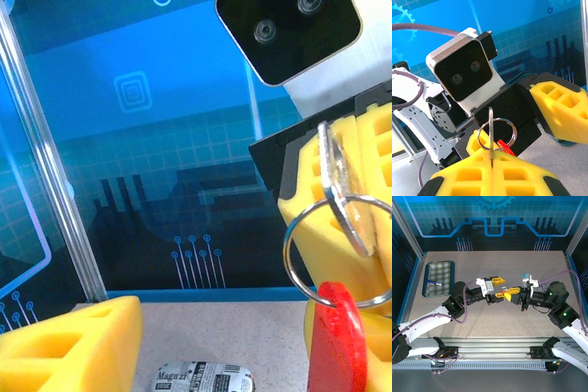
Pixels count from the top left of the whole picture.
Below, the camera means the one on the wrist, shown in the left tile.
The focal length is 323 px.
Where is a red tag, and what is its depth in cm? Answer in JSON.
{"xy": [334, 344], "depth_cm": 7.1}
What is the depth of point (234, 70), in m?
0.60
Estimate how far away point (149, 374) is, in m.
0.55
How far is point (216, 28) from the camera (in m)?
0.58
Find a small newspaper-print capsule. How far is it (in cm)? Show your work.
Pixel: (203, 379)
Endpoints: (153, 378), (253, 378)
Span in pixels = 253 - 153 = 100 px
Real span ~ 15.7 cm
Distance from the camera = focal length * real span / span in pixels = 323 * 15.7 / 100 = 50.7 cm
